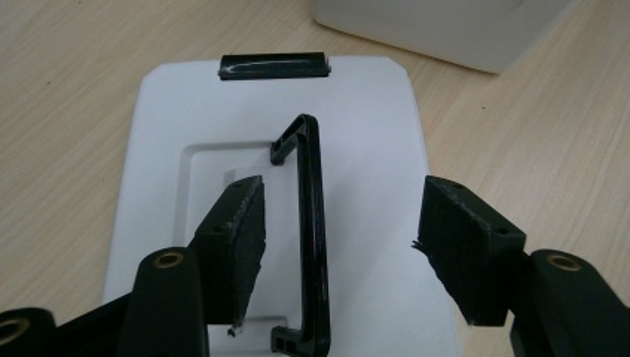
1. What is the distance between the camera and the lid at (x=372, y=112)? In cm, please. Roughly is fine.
20 cm, roughly.
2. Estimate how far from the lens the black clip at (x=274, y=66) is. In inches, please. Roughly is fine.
That's 8 in.
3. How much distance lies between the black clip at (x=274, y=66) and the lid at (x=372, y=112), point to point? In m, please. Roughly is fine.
approx 0.07 m
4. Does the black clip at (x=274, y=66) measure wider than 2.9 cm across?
no
